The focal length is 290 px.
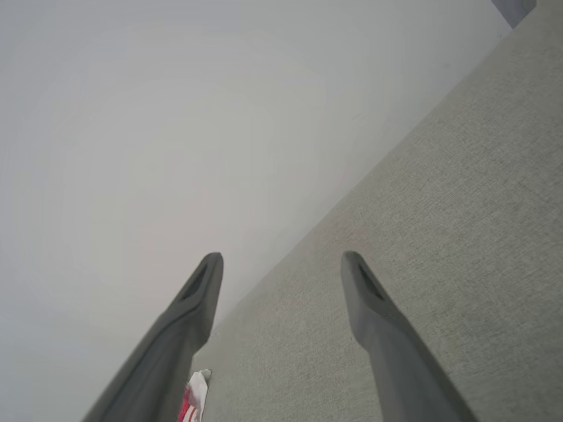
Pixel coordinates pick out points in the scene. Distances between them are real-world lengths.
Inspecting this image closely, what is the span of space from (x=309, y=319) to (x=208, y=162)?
0.322 m

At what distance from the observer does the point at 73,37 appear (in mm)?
387

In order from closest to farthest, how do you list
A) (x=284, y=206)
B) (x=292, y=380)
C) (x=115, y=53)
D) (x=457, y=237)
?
1. (x=457, y=237)
2. (x=292, y=380)
3. (x=115, y=53)
4. (x=284, y=206)

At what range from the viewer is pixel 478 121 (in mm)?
259

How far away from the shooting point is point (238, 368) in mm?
413

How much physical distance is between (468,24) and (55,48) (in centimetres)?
60.3

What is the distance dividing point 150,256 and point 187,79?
1.160 feet

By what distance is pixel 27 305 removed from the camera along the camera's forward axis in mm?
598

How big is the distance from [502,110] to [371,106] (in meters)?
0.255

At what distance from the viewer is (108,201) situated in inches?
20.33

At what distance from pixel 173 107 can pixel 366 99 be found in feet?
1.039

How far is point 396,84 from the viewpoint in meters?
0.461

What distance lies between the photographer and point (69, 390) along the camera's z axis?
0.712 meters

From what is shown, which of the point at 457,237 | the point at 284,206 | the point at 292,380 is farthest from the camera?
the point at 284,206

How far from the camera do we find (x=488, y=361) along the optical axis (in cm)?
16.5

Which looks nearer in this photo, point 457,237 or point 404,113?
point 457,237

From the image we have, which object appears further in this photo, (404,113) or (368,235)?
(404,113)

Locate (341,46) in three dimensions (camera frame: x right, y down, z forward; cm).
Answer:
(9.0, -25.0, 43.4)

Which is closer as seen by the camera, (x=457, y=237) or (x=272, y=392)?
(x=457, y=237)

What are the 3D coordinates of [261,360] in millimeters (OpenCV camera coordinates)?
(-26, 193, 369)

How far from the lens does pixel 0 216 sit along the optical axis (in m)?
0.505

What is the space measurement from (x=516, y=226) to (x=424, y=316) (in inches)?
3.36

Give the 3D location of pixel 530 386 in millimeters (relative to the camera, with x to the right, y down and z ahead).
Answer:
(128, 90, 144)
